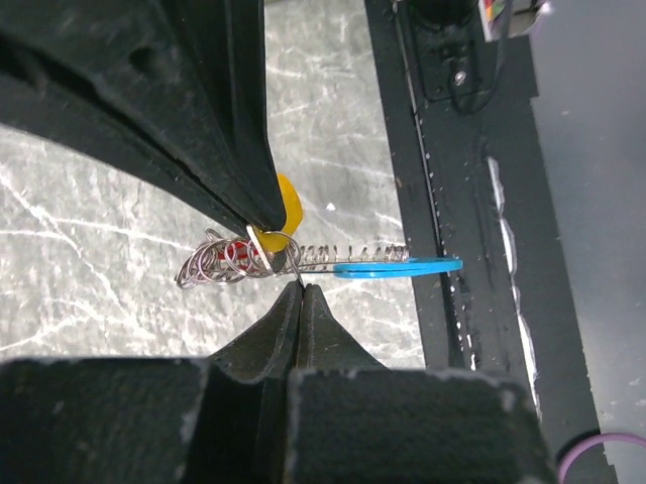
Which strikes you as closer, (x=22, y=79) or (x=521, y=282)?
(x=22, y=79)

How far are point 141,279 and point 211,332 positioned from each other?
105 millimetres

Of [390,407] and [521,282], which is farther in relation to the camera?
[521,282]

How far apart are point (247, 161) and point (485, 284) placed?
360 mm

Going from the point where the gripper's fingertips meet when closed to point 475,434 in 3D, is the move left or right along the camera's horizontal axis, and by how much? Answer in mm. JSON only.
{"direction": "right", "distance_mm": 18}

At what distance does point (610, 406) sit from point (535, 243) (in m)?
0.177

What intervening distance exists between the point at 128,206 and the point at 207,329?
0.174 m

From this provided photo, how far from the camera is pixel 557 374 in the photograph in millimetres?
396

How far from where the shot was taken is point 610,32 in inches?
15.63

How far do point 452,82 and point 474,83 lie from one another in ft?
0.074

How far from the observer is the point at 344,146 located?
1.422 feet

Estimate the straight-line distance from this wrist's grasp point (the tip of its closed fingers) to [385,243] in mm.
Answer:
287

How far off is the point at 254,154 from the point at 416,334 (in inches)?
13.71

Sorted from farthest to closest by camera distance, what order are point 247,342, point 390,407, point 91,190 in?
1. point 91,190
2. point 247,342
3. point 390,407

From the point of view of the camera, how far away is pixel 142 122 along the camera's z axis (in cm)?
7.9

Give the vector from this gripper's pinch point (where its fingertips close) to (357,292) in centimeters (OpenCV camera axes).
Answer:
(4.5, 3.5, 27.9)

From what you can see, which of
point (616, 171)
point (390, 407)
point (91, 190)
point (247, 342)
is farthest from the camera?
point (91, 190)

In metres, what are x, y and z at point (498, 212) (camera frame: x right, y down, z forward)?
(0.182, -0.033, 0.407)

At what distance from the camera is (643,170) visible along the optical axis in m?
0.390

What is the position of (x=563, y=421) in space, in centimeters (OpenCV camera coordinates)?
(24.4, 17.9, 39.4)

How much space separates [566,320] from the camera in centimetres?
39.6

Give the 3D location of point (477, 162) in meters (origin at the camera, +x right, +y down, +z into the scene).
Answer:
(0.163, -0.085, 0.411)

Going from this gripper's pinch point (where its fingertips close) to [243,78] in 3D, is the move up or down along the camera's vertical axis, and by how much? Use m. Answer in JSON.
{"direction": "up", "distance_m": 0.065}

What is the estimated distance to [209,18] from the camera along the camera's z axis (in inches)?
3.69

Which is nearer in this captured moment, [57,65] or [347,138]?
[57,65]

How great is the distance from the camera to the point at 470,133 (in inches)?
16.23

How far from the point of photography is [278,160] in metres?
0.443
